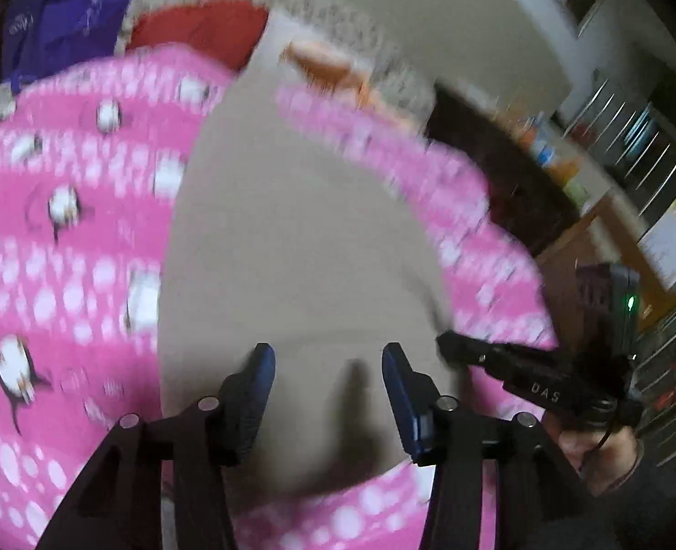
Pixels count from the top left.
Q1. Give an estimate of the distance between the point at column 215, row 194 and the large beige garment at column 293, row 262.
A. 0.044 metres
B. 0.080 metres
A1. B.

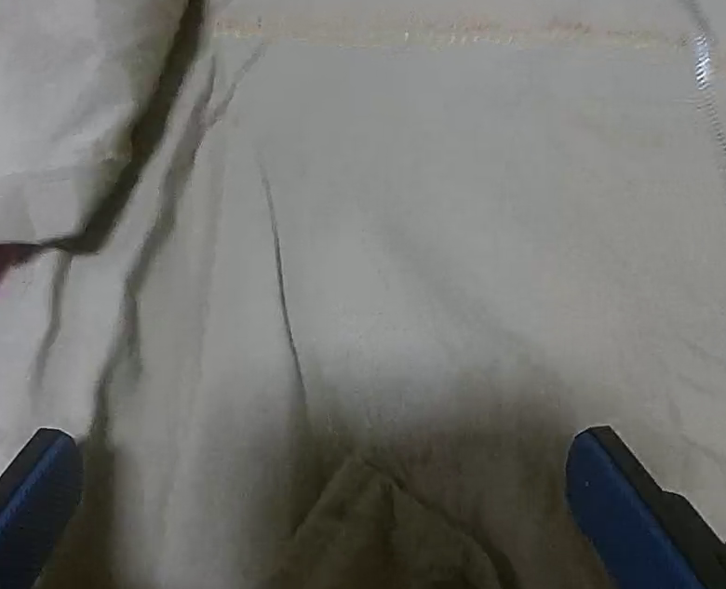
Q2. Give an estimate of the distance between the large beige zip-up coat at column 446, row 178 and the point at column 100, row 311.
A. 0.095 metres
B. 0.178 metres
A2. A.

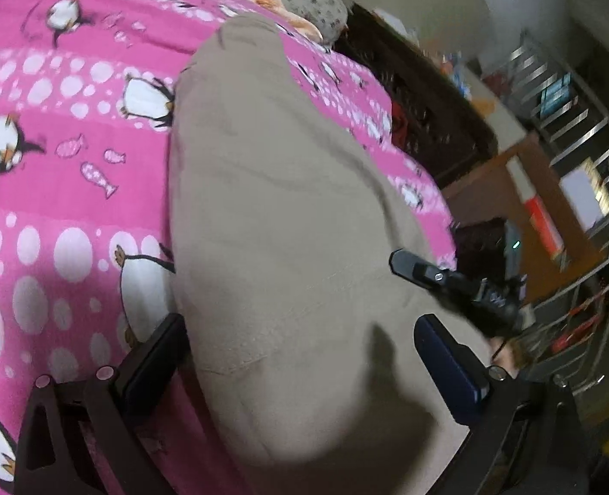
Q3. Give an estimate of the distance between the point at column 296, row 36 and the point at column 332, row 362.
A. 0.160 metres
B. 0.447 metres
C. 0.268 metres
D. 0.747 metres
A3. B.

